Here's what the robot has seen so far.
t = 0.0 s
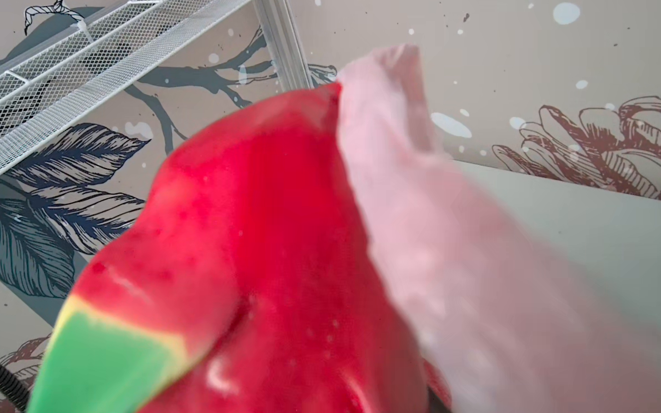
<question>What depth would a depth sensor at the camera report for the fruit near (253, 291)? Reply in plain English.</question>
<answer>Roughly 2.5in.</answer>
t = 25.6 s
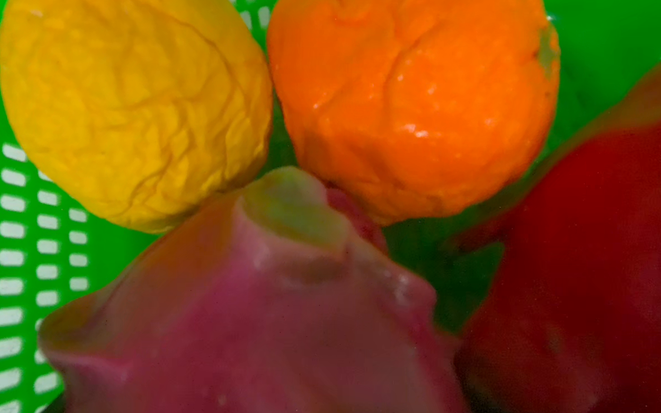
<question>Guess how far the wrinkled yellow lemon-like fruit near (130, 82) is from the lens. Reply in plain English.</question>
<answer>Depth: 2.8in.</answer>
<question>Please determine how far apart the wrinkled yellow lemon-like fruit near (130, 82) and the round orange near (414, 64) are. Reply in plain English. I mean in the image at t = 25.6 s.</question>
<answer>The distance is about 2.3in.</answer>
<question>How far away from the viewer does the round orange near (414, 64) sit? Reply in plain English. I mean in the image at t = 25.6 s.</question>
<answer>The camera is 3.0in from the round orange near (414, 64).</answer>
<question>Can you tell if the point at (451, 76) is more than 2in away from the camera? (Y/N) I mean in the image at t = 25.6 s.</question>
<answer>Y</answer>
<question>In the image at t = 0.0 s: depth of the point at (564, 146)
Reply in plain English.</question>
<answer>That's 21.5in.</answer>
